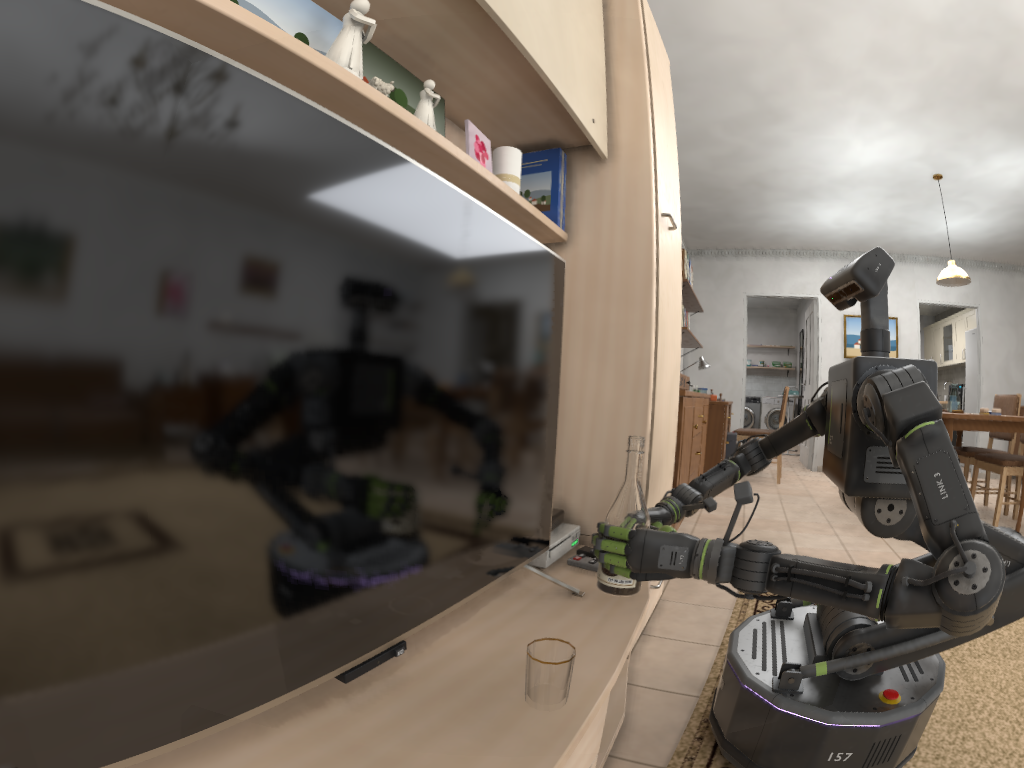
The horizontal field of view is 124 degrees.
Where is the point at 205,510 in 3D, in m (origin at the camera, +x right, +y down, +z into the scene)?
(-0.263, 0.109, 0.338)

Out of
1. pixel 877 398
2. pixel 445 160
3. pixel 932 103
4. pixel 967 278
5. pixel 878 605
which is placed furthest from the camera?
pixel 967 278

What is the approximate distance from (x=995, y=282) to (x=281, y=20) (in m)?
6.781

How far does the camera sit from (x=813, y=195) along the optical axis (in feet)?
10.741

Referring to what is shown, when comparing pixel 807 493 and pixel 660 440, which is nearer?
pixel 660 440

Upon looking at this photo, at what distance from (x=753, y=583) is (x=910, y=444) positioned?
0.920 ft

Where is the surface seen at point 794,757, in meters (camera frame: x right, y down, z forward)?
(0.498, 0.659, 0.545)

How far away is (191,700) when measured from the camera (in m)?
0.296

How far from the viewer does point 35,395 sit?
0.208 meters

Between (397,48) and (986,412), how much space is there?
336.7cm

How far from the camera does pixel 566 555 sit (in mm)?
1142

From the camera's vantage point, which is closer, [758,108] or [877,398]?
[877,398]

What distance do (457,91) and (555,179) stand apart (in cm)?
37.2

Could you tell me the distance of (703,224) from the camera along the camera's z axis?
442.0cm

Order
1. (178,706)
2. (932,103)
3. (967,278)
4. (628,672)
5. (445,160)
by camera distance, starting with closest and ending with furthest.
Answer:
(178,706), (445,160), (628,672), (932,103), (967,278)

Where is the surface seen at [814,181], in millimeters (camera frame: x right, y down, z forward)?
(2429, -1626, 3030)

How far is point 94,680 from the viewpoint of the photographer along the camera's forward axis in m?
0.219

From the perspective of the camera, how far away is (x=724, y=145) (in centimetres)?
281.9

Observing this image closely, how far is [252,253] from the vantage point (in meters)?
0.372

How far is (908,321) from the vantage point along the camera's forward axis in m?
4.054

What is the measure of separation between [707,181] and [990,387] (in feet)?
14.048

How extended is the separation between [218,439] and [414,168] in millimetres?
406

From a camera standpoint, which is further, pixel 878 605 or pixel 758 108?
pixel 758 108
